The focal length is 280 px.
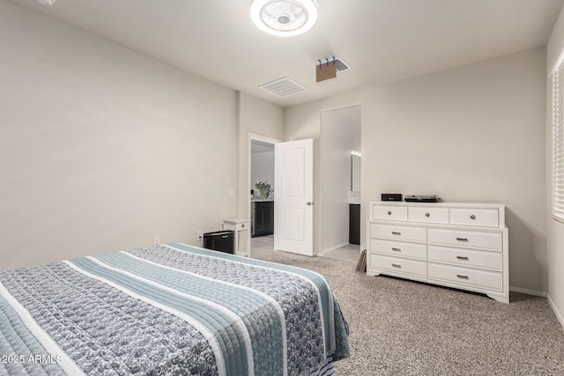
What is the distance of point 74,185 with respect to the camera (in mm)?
2623

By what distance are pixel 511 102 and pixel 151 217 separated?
4.33m

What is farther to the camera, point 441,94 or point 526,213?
point 441,94

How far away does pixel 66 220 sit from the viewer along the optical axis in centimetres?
257

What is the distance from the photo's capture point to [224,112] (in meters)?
4.14

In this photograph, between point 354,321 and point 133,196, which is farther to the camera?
point 133,196

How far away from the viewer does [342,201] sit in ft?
17.5

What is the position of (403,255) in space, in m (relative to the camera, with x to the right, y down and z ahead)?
(1.46, 0.82, 3.31)

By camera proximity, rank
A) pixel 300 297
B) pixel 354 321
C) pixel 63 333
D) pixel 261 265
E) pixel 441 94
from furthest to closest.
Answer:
pixel 441 94 > pixel 354 321 > pixel 261 265 > pixel 300 297 > pixel 63 333

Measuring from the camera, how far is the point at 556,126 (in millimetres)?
2520

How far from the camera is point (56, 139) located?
2.52m

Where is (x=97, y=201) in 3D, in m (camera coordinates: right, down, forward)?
(-1.86, 0.13, 2.78)

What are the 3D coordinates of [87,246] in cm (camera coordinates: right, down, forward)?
(-192, 57, 271)

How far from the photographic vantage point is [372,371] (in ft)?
5.50

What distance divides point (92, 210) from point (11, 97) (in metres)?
1.14

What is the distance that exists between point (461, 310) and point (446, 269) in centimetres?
58

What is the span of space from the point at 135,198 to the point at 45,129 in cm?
102

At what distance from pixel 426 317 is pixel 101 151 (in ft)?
11.4

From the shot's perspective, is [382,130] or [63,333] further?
[382,130]

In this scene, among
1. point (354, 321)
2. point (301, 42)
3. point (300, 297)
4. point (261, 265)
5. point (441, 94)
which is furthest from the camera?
point (441, 94)

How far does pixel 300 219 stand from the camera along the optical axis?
4.71m

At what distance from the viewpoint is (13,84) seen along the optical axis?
7.59ft

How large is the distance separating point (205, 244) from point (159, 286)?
2443mm
